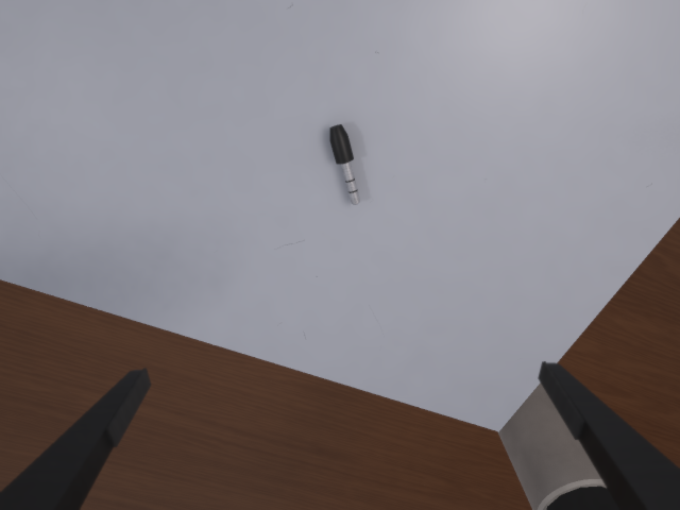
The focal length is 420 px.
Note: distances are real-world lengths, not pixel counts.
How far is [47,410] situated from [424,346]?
1.546 m

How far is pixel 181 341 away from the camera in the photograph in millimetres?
1291

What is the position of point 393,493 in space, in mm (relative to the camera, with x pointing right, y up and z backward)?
(212, -942, -1660)

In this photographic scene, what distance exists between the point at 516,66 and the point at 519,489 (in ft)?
6.129

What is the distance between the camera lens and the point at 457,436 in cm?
152.5

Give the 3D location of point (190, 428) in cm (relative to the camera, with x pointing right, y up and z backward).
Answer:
(-51.8, -60.3, -146.0)

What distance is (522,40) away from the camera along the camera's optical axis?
247 mm

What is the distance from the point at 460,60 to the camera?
0.250 metres

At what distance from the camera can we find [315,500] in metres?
1.664

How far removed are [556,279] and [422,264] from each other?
106mm

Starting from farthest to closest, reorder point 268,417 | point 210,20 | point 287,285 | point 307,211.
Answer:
1. point 268,417
2. point 287,285
3. point 307,211
4. point 210,20

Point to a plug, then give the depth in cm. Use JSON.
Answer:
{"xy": [344, 159], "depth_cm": 26.3}

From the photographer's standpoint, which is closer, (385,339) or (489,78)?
(489,78)

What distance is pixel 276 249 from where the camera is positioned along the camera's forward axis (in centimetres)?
30.2

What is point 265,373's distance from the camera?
136.0 cm

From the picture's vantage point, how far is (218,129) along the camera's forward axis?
263 millimetres

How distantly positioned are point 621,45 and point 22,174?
38.0cm

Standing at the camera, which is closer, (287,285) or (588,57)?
(588,57)
